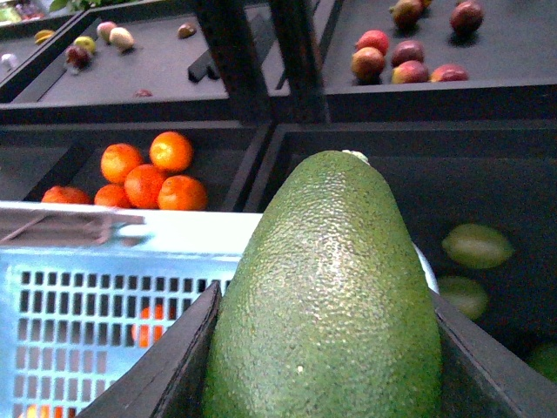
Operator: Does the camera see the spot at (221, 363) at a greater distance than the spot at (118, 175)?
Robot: nope
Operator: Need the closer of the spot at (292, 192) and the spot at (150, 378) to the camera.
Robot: the spot at (150, 378)
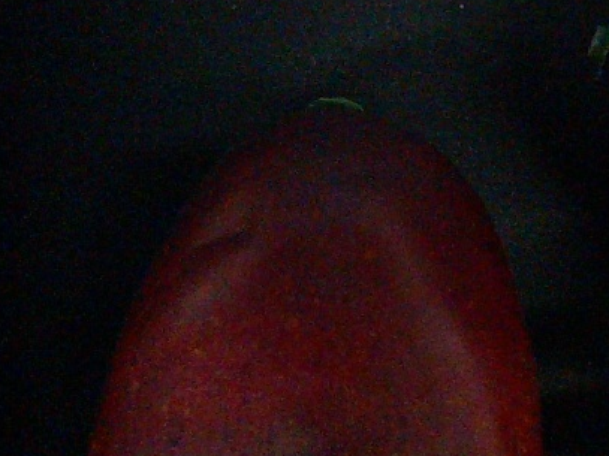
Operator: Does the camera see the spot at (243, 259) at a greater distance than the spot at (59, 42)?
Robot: nope
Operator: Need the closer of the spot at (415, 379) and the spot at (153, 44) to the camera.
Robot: the spot at (415, 379)
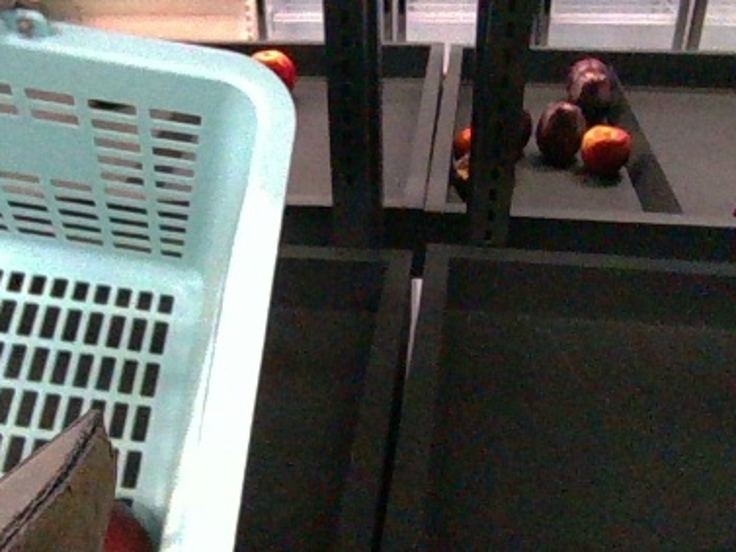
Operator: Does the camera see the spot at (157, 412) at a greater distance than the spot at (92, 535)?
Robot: yep
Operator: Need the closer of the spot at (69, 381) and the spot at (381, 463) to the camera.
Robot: the spot at (69, 381)
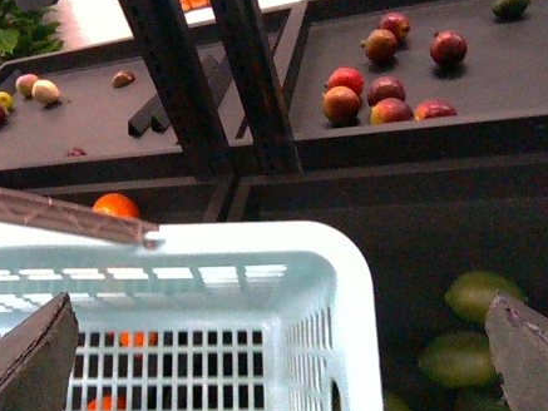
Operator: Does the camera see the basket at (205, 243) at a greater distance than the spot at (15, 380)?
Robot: yep
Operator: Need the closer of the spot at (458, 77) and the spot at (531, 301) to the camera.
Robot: the spot at (531, 301)
